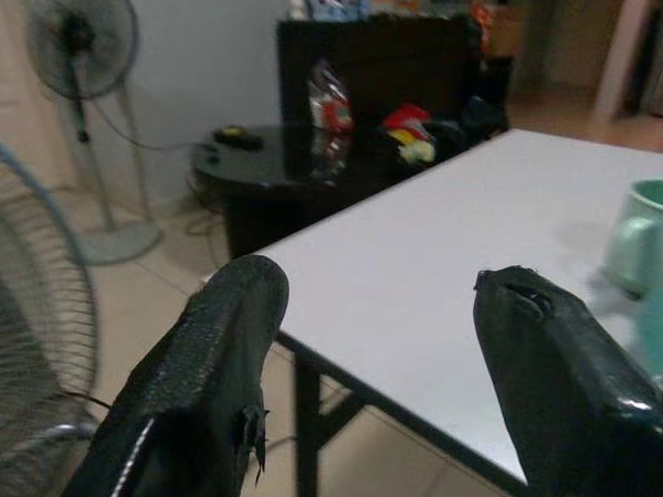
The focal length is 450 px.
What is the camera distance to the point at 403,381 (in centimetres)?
30.1

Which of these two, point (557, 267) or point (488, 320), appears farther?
point (557, 267)

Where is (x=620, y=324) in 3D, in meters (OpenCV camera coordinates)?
(0.227, 0.060, 0.346)

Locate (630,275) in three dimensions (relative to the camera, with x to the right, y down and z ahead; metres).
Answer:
(0.243, 0.022, 0.357)

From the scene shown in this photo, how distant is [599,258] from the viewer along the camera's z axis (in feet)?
1.39

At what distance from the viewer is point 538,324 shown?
0.234ft

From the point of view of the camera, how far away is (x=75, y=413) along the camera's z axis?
1.860 ft

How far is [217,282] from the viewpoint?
8.0 centimetres

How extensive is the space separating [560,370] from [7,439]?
653mm

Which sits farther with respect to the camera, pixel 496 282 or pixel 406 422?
pixel 406 422

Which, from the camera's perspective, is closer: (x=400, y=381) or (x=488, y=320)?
(x=488, y=320)

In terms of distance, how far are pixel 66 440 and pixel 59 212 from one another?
308 mm

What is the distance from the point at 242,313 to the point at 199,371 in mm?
14

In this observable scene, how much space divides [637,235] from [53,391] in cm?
67.4

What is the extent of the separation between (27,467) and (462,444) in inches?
20.14

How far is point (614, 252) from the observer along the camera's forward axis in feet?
1.20

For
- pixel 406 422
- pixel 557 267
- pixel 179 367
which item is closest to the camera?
pixel 179 367

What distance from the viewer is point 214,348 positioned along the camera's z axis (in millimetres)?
64

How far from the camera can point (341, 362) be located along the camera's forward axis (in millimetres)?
317

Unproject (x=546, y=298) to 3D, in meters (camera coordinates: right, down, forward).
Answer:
(0.036, 0.008, 0.074)

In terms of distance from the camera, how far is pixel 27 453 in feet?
1.73

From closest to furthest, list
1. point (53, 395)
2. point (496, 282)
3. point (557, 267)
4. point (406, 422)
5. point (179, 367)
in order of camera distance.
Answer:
1. point (179, 367)
2. point (496, 282)
3. point (406, 422)
4. point (557, 267)
5. point (53, 395)

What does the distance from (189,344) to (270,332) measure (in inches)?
1.08
